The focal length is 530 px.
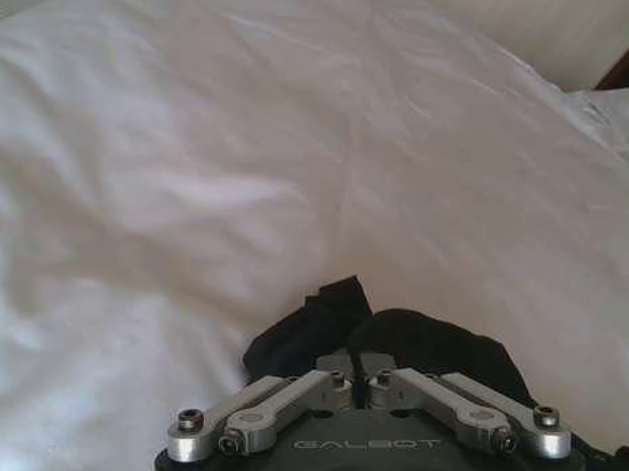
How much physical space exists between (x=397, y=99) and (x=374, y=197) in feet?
0.80

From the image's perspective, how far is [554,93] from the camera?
1257 millimetres

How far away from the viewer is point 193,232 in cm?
31.5

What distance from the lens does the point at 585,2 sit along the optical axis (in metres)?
2.98

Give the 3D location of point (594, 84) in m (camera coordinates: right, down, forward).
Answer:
(1.707, -0.924, 3.217)

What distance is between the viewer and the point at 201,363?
248mm

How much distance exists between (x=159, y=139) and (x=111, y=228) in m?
0.09

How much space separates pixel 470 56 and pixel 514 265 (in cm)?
65.1

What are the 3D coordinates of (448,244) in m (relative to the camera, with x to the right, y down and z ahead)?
(0.114, 0.008, 0.454)

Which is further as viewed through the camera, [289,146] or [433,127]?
[433,127]

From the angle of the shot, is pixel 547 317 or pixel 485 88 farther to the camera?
pixel 485 88

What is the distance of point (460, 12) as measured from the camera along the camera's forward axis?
119.81 inches

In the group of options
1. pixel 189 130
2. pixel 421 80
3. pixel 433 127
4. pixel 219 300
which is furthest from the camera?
pixel 421 80

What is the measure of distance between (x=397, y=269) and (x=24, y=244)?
0.24 metres

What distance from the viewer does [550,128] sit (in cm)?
90.1

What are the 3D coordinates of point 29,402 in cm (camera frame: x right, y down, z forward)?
(-10.6, 6.2, 19.8)

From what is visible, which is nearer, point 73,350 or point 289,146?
point 73,350

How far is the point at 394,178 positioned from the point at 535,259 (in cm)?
16.4

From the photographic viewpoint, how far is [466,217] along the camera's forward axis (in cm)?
50.5

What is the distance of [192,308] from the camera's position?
0.27 metres

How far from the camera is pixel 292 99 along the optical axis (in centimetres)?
50.6

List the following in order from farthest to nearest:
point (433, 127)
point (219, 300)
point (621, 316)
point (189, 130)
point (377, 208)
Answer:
point (433, 127), point (621, 316), point (377, 208), point (189, 130), point (219, 300)

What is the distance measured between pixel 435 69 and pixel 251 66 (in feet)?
1.29
